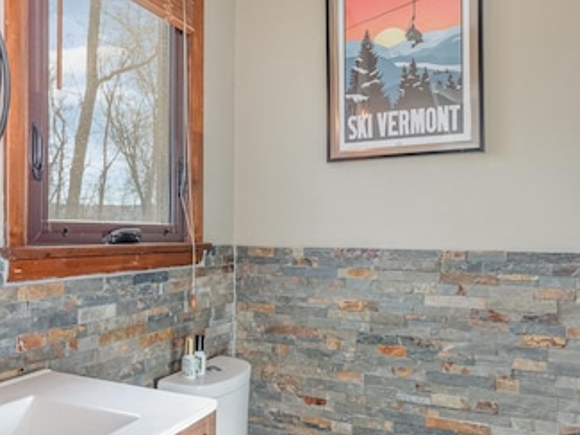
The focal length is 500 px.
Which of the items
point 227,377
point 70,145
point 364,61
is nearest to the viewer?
point 70,145

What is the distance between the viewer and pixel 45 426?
1.00 meters

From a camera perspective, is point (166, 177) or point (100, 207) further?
point (166, 177)

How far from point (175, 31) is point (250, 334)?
1.30 meters

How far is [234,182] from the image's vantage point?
89.4 inches

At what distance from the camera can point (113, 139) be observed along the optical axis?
5.33ft

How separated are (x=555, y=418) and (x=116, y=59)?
1920 millimetres

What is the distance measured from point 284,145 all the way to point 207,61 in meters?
0.48

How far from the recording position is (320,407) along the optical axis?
2.07 metres

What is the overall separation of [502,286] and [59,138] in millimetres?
1565

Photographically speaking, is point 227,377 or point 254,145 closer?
point 227,377

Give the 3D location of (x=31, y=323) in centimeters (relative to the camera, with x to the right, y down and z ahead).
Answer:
(-68, 28, 123)

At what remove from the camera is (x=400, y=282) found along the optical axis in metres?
1.98

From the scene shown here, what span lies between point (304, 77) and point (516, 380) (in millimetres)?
1433

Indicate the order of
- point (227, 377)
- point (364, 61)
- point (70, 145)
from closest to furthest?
point (70, 145)
point (227, 377)
point (364, 61)

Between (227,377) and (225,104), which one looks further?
(225,104)

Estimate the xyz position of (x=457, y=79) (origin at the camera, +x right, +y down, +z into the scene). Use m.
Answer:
(0.61, -0.50, 1.94)

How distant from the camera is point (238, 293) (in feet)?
7.35

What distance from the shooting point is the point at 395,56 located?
204 centimetres

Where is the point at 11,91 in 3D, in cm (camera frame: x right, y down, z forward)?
(-70, -32, 121)

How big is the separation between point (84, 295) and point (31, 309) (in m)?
0.19

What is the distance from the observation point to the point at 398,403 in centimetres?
195

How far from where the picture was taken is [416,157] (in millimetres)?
2003
